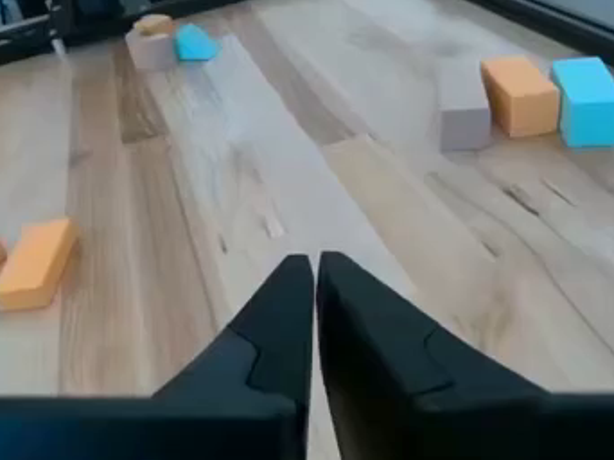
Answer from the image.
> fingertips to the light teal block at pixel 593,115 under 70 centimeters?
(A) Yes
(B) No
(A) Yes
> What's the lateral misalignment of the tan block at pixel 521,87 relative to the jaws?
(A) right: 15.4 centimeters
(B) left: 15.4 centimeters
(A) right: 15.4 centimeters
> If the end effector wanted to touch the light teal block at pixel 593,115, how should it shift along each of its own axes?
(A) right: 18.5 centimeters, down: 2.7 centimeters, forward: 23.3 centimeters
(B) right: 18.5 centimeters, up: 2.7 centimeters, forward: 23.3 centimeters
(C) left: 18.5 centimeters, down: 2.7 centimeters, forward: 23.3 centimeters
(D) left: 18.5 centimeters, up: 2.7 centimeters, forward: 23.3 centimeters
(A) right: 18.5 centimeters, down: 2.7 centimeters, forward: 23.3 centimeters
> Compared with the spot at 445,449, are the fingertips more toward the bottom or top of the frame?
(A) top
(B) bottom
(A) top
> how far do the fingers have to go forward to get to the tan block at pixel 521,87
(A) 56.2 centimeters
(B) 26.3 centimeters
(B) 26.3 centimeters
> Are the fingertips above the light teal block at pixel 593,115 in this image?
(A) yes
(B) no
(B) no
